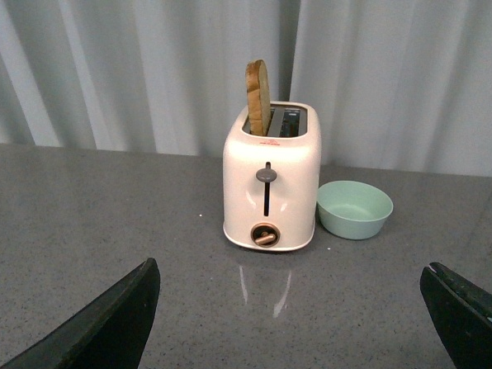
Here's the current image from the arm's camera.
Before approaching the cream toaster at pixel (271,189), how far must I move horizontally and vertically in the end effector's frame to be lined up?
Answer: right 0.008 m, down 0.119 m
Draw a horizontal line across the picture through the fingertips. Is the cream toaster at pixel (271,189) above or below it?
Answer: above
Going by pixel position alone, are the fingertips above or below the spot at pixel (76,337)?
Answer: above
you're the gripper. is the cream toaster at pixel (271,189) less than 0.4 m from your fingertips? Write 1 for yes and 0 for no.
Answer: 1
